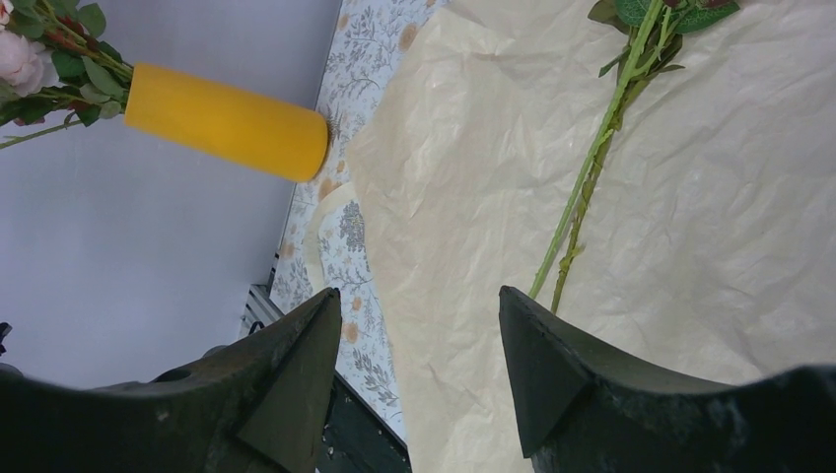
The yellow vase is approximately 10 cm in width.
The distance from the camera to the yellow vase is 63 cm.
